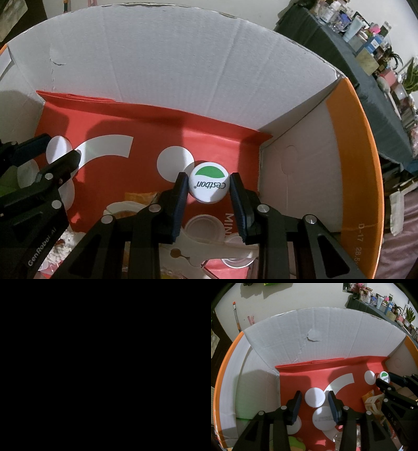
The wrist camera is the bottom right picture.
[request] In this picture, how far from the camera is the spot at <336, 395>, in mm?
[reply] About 125 mm from the camera.
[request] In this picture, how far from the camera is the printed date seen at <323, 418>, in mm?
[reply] About 97 mm from the camera.
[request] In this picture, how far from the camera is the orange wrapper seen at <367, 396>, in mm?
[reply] About 113 mm from the camera.
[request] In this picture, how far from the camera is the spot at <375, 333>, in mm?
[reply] About 75 mm from the camera.
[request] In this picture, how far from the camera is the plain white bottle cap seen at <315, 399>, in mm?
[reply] About 108 mm from the camera.
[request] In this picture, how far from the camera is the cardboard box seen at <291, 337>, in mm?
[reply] About 77 mm from the camera.
